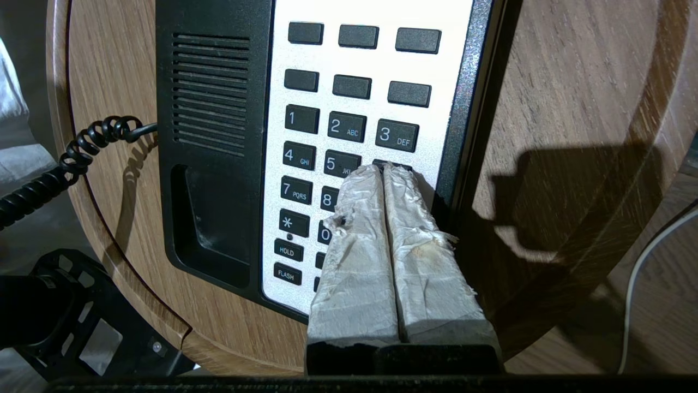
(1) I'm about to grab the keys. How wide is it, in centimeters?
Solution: 1.0 centimetres
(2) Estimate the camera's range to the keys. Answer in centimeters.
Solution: 13.8 centimetres
